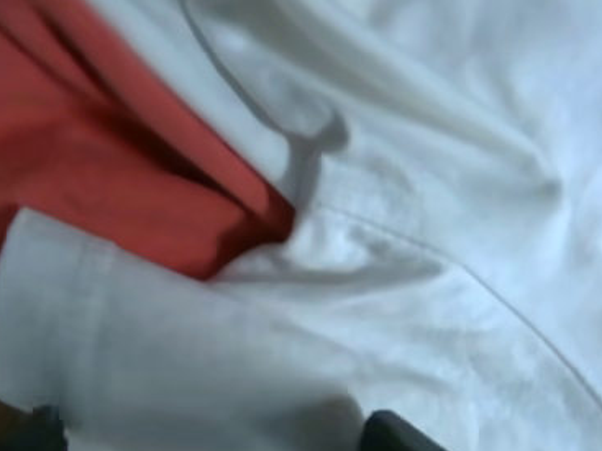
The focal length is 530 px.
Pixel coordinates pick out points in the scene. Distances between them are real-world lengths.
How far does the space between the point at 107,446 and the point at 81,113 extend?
0.229 feet

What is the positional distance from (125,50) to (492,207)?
86 millimetres

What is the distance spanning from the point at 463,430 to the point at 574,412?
0.104 ft

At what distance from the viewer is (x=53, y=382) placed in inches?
3.93

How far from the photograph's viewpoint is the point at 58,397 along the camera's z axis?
3.93 inches

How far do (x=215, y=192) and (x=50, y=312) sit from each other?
0.04 meters

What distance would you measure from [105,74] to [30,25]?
0.02 m

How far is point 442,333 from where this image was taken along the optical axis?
0.12m

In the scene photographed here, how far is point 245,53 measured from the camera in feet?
0.36

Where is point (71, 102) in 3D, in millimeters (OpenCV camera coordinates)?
(-48, -26, 106)

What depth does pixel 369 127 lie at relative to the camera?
0.12m

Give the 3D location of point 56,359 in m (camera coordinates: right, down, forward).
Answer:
(-0.049, 0.027, 0.099)

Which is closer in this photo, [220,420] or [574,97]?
[220,420]

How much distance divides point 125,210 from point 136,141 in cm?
1.5

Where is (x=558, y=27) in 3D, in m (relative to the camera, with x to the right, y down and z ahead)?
(0.055, -0.043, 0.127)

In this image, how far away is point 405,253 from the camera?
0.12 meters

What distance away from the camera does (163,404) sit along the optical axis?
103 millimetres

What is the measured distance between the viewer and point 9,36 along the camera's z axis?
0.320 ft

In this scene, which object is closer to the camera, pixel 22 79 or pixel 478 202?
pixel 22 79

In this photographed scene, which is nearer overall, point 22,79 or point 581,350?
point 22,79

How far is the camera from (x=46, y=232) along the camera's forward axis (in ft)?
0.34
